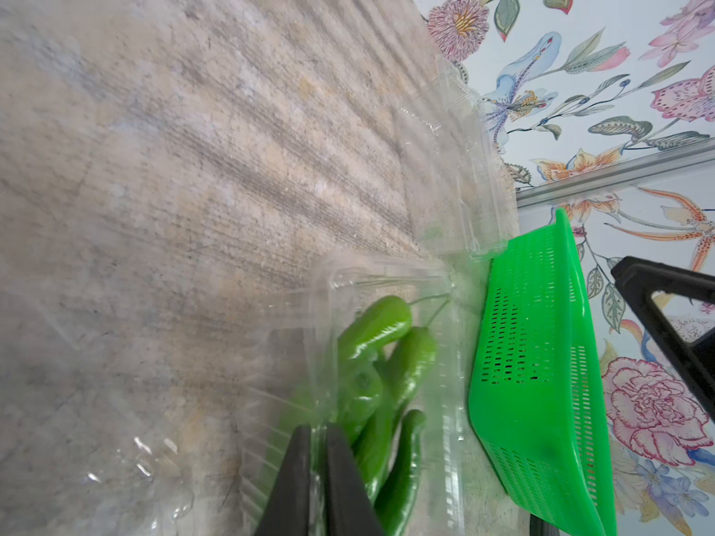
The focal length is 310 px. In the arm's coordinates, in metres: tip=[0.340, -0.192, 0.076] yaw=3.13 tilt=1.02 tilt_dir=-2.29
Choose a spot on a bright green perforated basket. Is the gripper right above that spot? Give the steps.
Bright green perforated basket: pixel (537, 412)
Where the gripper would land: (212, 413)
Offset right in the picture: about 0.274 m
Offset up in the picture: about -0.027 m
Picture right, in the arm's axes = (cos(yaw), sin(yaw)) = (cos(3.13), sin(3.13)) = (-1.000, 0.012)
Picture up, in the arm's axes = (-sin(yaw), cos(yaw)) = (-0.012, -1.000)
Move = offset right * picture right + offset up * picture up = 0.274 * (-1.000, 0.012) + (-0.027) * (-0.012, -1.000) = (-0.274, 0.030) m
Goal = tip + move = (0.340, -0.192) + (-0.274, 0.030) = (0.066, -0.162) m
Length of the move = sqrt((-0.274)^2 + 0.030^2) = 0.276 m
Lined up (within 0.02 m)? 0.276 >= 0.02, so no
